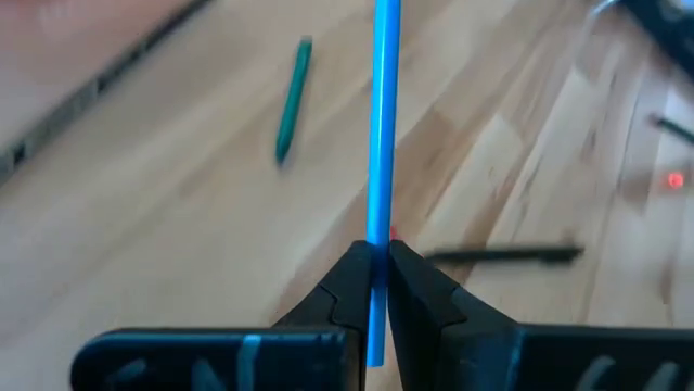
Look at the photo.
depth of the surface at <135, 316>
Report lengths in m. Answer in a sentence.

I'd say 0.144 m.

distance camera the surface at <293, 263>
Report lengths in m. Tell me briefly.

Approximately 0.177 m.

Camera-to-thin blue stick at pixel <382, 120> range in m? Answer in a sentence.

I'd say 0.091 m.

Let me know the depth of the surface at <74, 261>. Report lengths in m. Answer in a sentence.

The depth is 0.141 m.

